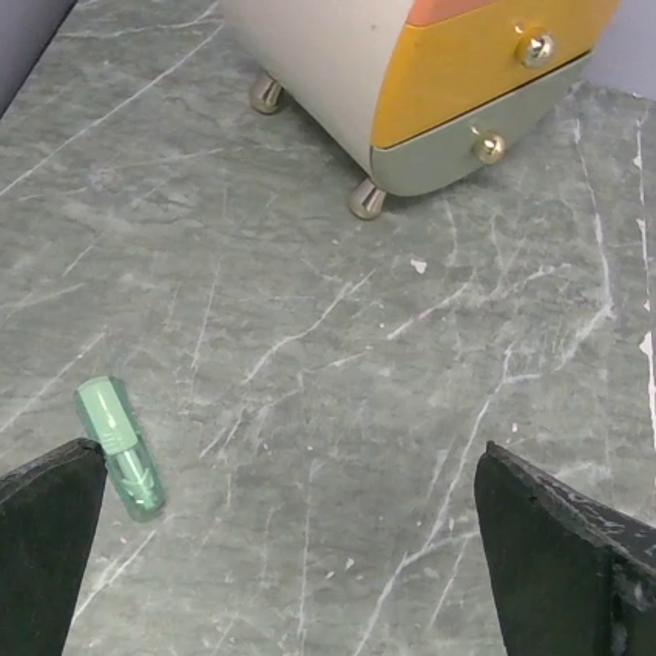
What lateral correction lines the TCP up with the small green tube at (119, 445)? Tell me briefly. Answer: Close to 10.5 cm left.
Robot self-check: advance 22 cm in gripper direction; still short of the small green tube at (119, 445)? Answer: No.
